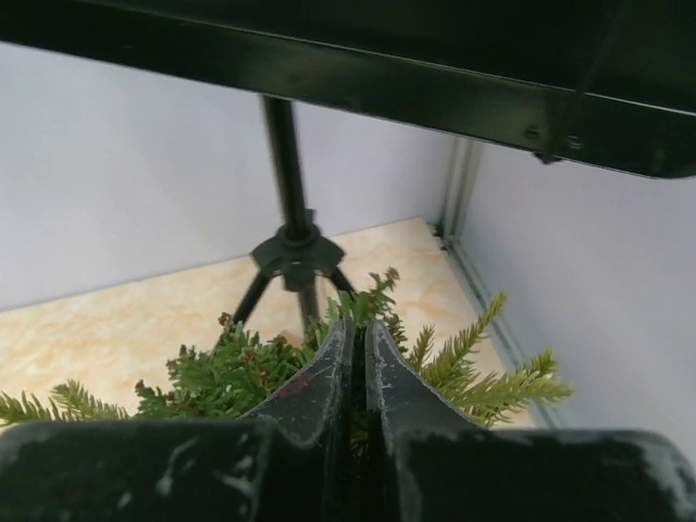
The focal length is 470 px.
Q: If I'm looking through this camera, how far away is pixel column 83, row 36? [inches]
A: 7.8 in
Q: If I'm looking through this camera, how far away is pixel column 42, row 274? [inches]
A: 24.7 in
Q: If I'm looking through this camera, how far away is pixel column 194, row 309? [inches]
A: 25.3 in
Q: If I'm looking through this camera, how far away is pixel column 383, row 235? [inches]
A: 28.4 in
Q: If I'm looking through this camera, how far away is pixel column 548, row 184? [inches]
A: 18.8 in
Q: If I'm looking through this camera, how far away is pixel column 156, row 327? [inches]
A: 24.6 in
